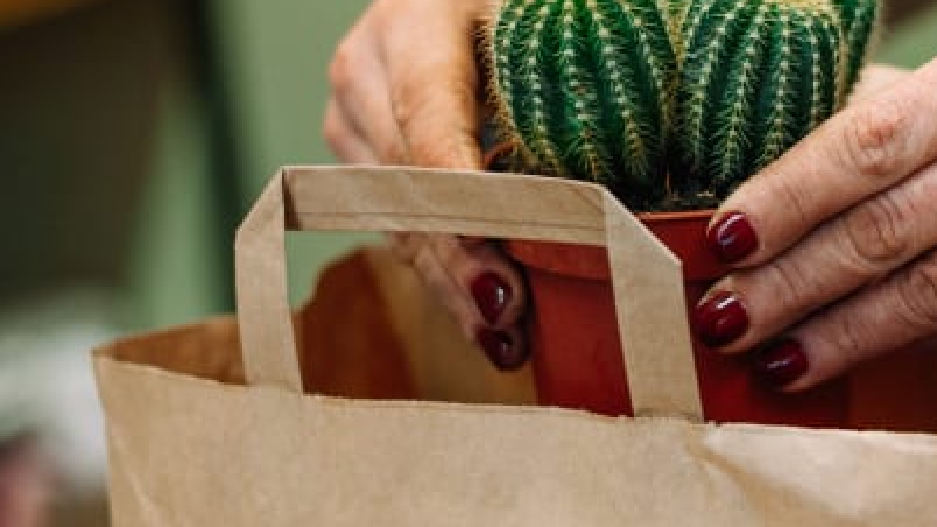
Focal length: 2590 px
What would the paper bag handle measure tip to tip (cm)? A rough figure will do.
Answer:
10cm
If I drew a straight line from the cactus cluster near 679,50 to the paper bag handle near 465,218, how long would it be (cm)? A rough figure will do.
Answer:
7cm
